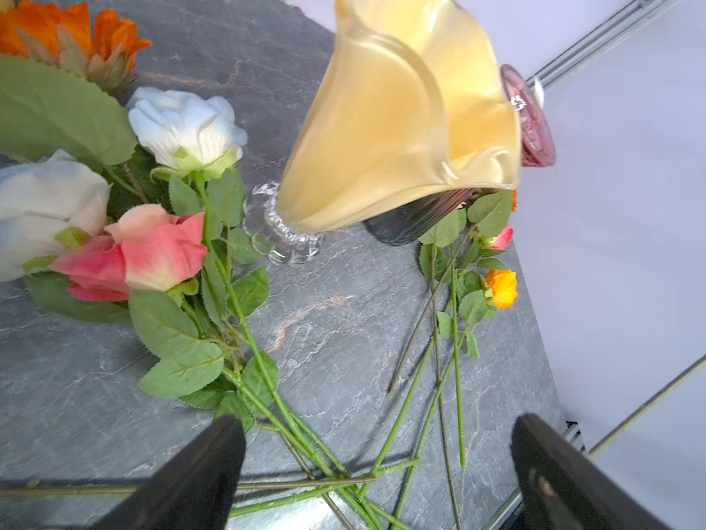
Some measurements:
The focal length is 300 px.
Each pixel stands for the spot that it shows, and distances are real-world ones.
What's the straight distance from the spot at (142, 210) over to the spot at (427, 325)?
I'd say 348 mm.
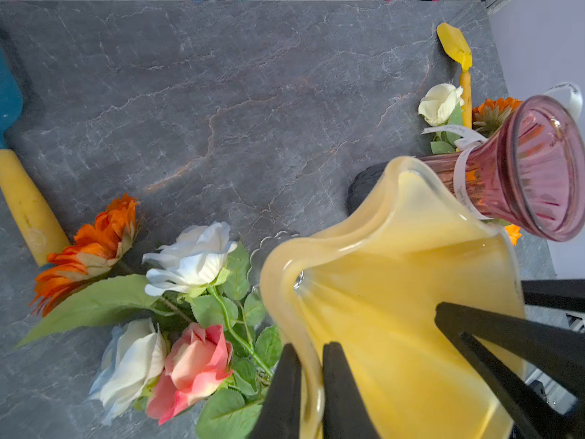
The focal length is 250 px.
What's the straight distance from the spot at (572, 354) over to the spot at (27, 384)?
I'd say 378 mm.
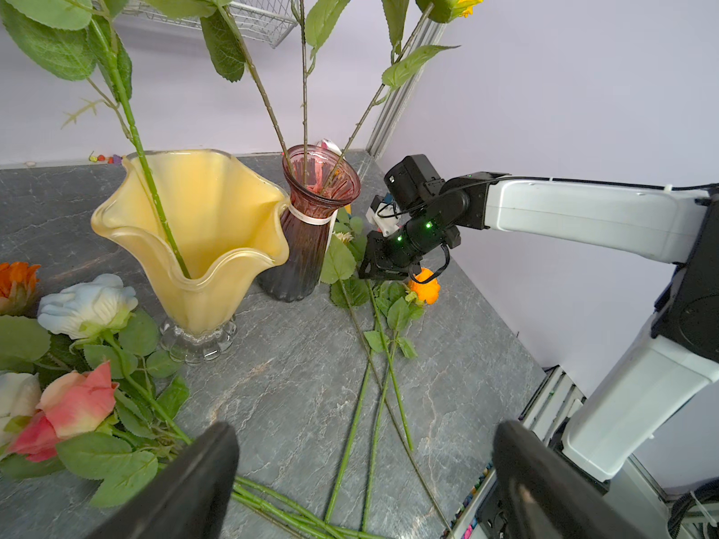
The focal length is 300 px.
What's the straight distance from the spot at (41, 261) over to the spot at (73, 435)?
I'd say 234 mm.
